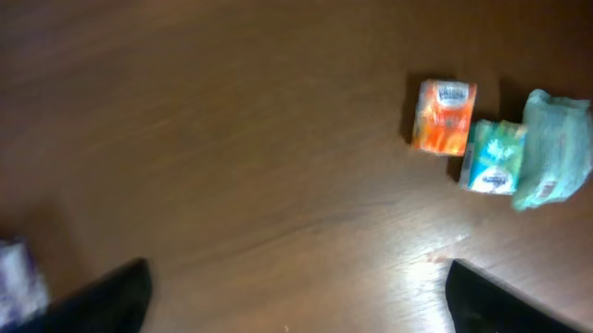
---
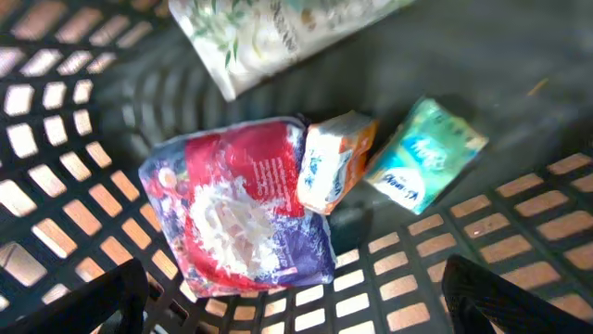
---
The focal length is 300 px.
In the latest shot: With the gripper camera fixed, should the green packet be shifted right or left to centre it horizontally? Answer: Left
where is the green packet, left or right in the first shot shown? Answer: Right
